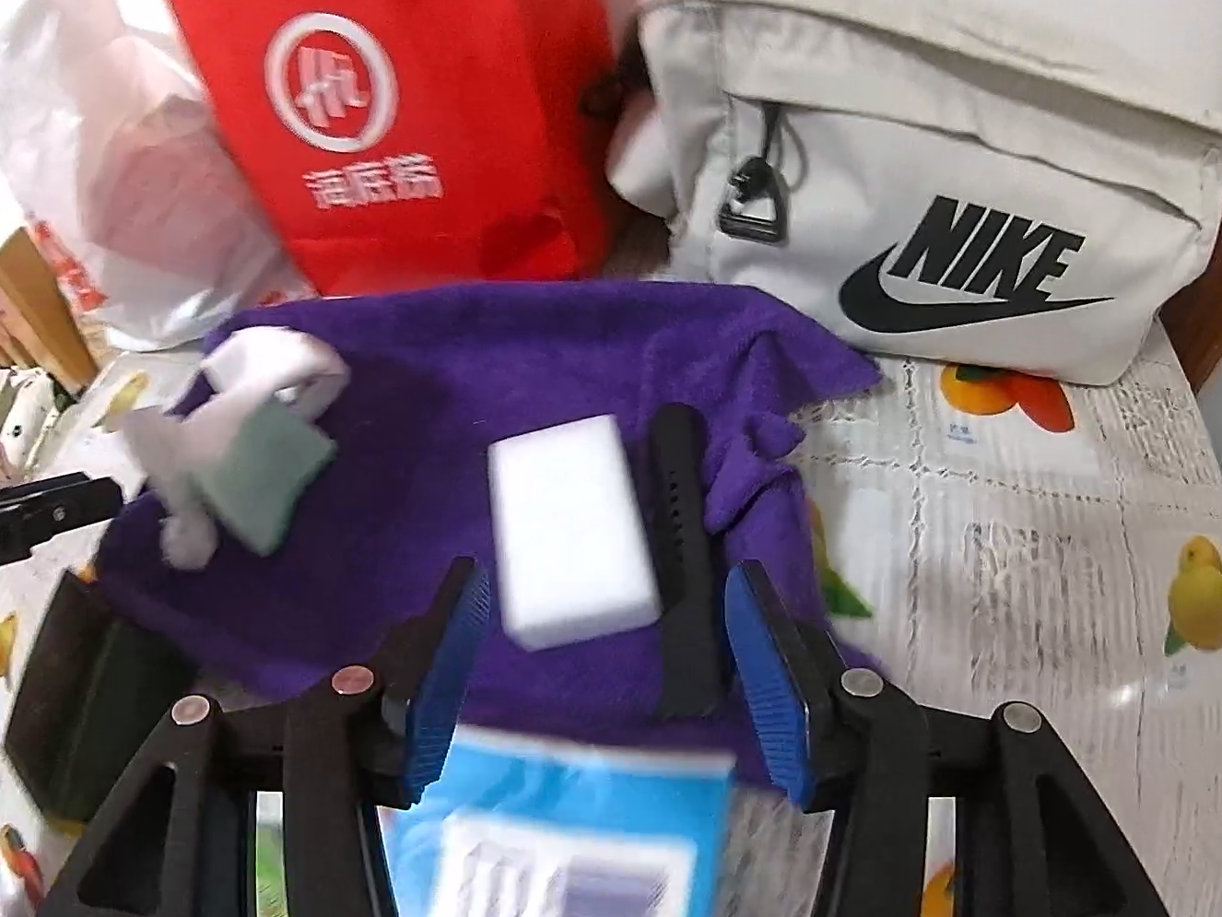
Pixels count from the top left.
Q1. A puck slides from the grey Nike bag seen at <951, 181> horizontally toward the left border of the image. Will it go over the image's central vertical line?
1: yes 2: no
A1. 1

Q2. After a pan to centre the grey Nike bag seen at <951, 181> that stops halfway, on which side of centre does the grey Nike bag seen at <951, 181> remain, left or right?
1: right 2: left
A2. 1

